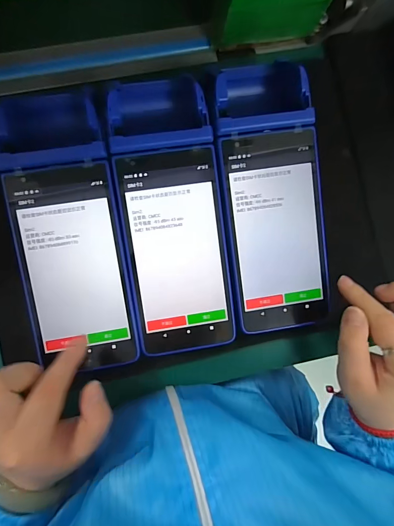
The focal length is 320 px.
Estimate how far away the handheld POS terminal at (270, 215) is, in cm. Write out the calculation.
Opposite edges: (255, 65), (288, 329)
True span ≈ 21.7 cm
Span in the image = sqrt((288 - 255)^2 + (329 - 65)^2) = 266 px
Distance = focal length * true span / span in the image = 320 * 21.7 / 266 = 26.1 cm
